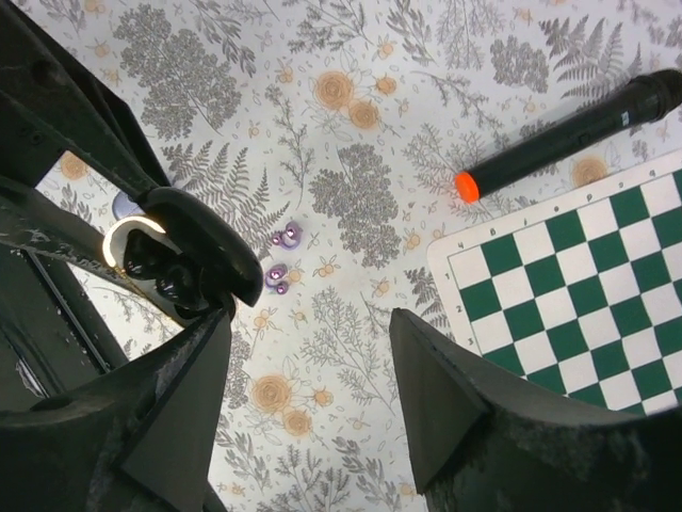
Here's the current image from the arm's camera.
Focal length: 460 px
Let me know the depth of the surface at (672,235). Report lengths in centimeters. Round it. Format: JSON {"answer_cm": 52}
distance from camera to the surface at (209,109), in centimeters? Round it. Format: JSON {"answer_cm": 48}
Would you say the surface at (412,60) is behind the surface at (195,211), depth-wise, from the camera's view? Format: JSON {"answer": true}
Estimate how far the surface at (412,60) lies from the surface at (421,40) in the physical scene. Report lengths in centimeters. Round it. Format: JSON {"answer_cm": 2}
How far from the camera would you say the surface at (421,40) is, in centimeters? Round it. Format: JSON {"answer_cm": 49}
Tell me the distance from the viewpoint to the surface at (668,223). Report lengths in centimeters. Round it. Format: JSON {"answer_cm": 52}
How distant is the surface at (668,223) from the surface at (615,163), in centimeters? Round it. Format: JSON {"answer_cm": 9}
If you stretched a string from the surface at (672,235) straight to the surface at (195,211), how long would it be, in centimeters? Round it. Format: JSON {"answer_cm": 55}
